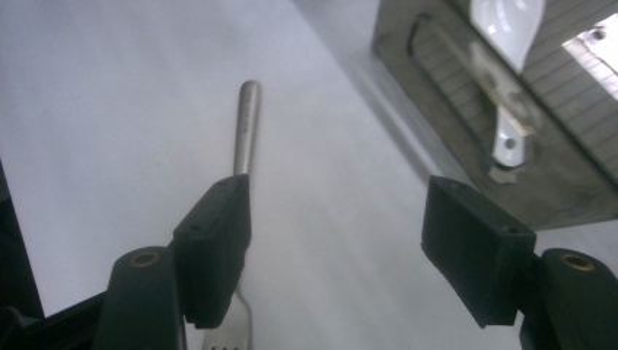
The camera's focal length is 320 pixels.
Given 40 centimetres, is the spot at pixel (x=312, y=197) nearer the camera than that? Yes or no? yes
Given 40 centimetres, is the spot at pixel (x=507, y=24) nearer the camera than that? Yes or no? yes
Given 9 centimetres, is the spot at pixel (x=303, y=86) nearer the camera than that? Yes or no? no
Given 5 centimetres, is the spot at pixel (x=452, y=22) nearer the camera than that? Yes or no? no
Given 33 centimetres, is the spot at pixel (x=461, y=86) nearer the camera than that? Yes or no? yes
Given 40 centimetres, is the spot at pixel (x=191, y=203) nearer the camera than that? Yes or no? yes
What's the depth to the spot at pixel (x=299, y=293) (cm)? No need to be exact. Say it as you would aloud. seventeen centimetres
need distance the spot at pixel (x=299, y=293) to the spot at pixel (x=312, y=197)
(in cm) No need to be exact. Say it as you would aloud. five centimetres
